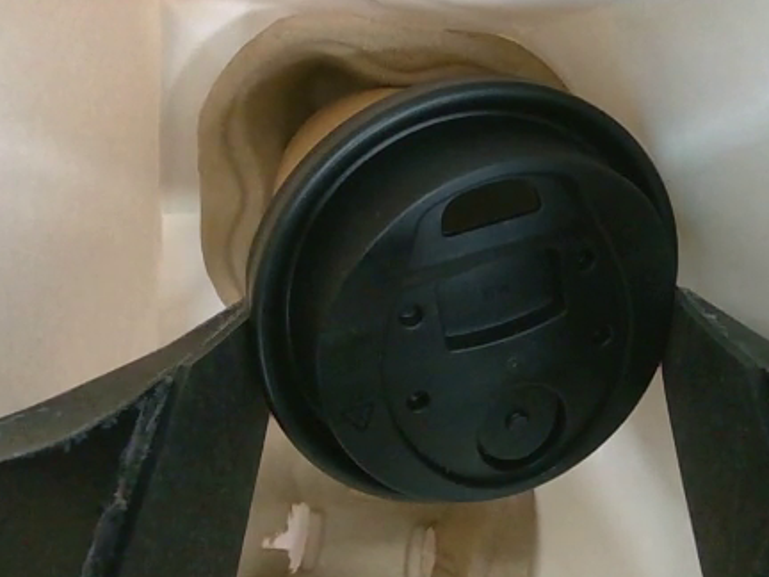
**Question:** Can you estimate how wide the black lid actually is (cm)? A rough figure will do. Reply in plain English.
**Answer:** The width across the black lid works out to 8 cm.

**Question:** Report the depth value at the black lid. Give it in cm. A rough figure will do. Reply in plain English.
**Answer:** The camera is separated from the black lid by 12 cm.

